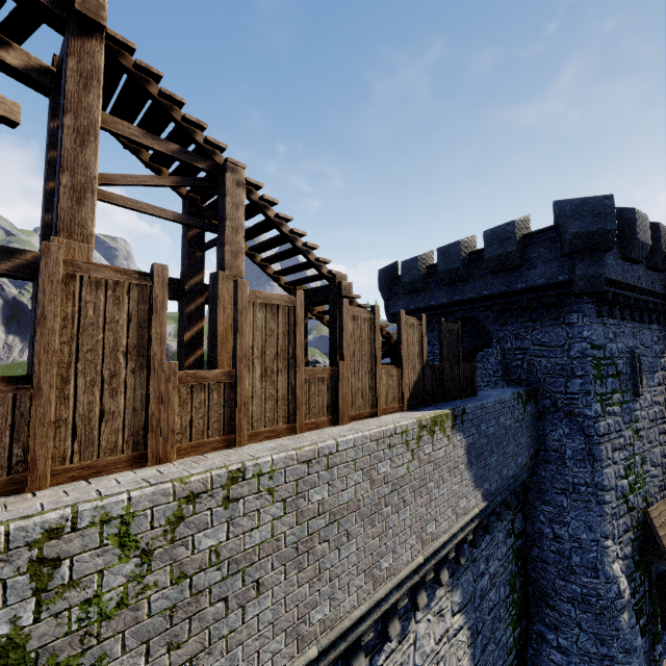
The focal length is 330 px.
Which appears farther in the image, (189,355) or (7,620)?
(189,355)

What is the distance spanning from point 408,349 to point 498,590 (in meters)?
8.59

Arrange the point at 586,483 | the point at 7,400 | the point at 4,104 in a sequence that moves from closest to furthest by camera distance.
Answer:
the point at 7,400
the point at 4,104
the point at 586,483

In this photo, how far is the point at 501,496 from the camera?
963 cm

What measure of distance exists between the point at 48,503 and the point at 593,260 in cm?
1456

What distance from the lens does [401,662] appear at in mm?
6352

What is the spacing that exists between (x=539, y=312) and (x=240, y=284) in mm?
12562

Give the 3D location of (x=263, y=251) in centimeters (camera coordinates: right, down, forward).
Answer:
(-152, -179, 730)

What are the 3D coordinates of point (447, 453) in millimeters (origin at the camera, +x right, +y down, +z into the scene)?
(2494, 2607, 7223)

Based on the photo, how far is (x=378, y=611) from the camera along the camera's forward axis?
5.31 metres

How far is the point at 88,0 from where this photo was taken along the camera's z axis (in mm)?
3945

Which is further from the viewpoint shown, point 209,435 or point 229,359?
point 229,359

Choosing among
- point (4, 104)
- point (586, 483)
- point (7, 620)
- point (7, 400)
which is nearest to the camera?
point (7, 620)

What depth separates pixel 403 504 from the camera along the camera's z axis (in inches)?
231

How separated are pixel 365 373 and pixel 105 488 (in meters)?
4.36

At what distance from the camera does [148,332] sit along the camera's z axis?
3.66 m

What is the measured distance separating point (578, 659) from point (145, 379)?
1554cm

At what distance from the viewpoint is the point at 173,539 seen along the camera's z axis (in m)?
3.11

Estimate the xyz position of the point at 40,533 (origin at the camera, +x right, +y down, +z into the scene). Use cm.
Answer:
(-216, 148, 245)

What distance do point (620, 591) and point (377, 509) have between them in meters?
11.6

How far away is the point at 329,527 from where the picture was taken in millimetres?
4551

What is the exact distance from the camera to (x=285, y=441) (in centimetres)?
461

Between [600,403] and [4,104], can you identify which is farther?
[600,403]
